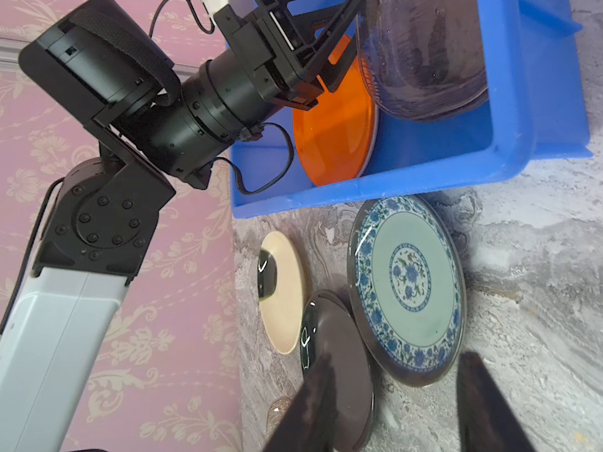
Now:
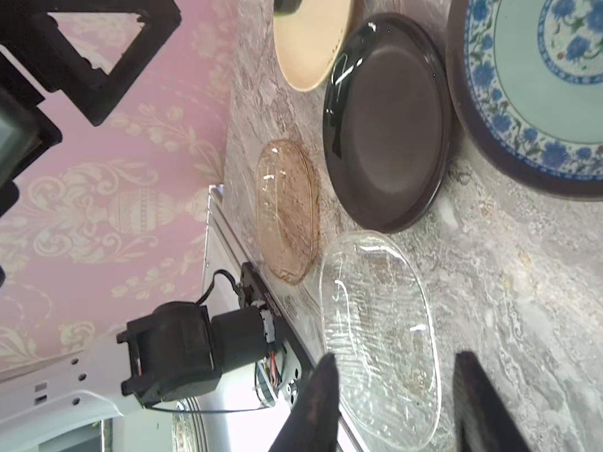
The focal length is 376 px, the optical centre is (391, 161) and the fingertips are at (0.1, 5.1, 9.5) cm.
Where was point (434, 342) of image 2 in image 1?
out of view
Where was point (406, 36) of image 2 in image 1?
[333, 304]
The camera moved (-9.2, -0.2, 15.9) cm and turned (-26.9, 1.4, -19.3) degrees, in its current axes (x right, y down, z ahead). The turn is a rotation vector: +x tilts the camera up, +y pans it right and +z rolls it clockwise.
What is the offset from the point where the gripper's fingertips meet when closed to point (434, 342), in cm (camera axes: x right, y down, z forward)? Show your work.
Same point in image 1: out of view, so can't triangulate
Depth ≈ 26.4 cm
Right of the camera ≈ 3.0 cm
Down from the camera ≈ 11.9 cm
From the fingertips = (right, down, depth) − fingertips = (3.0, 11.9, 26.4) − (0.1, 5.1, 9.5) = (2.9, 6.8, 16.9) cm
Between the fingers? no
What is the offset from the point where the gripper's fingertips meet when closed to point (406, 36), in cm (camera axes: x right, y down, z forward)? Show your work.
Same point in image 1: (333, 304)
Lens distortion: small
With the camera's turn undone = (333, 304) rotated by (26.9, -1.4, 19.3) degrees = (314, 97)
Disparity in x = 314 − 406 = -92 px
Pixels from centre = 314 − 391 = -77 px
Depth = (focal length × move right − pixels from centre × move ahead) ÷ disparity = (376 × (-9.2) − (-77) × 15.9) ÷ (-92) = (-3459.2 − (-1224.3)) ÷ (-92) = -2234.9 ÷ (-92) = 24.3 cm
Right of the camera ≈ 1.0 cm
Down from the camera ≈ -7.5 cm
From the fingertips = (right, down, depth) − fingertips = (1.0, -7.5, 24.3) − (0.1, 5.1, 9.5) = (0.9, -12.6, 14.8) cm
Between the fingers? no
